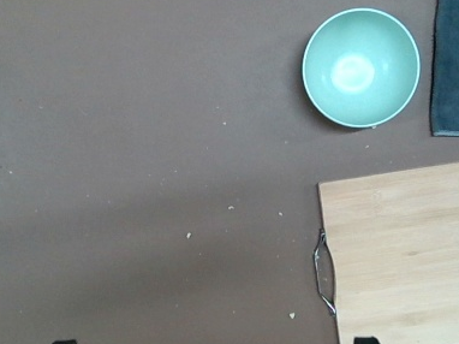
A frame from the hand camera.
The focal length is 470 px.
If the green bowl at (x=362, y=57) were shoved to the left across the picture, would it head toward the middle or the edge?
the middle

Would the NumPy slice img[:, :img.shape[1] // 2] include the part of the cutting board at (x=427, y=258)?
no

